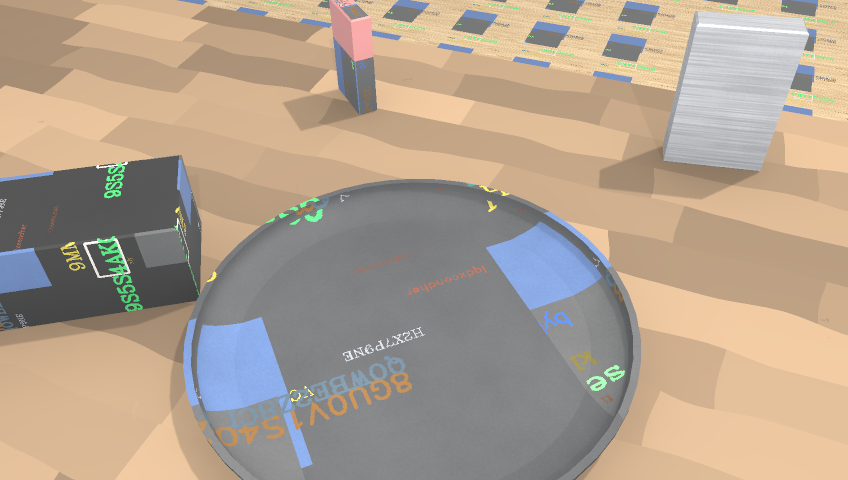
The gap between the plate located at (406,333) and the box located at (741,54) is 7.5 centimetres.
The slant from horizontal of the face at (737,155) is 90 degrees.
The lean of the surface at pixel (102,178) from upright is 90 degrees.
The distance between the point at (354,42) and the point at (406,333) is 15.2 centimetres.
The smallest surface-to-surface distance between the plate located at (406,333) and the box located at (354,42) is 6.9 centimetres.
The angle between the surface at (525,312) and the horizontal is 0 degrees.
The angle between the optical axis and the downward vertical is 47 degrees.
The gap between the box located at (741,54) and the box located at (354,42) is 14.1 centimetres.
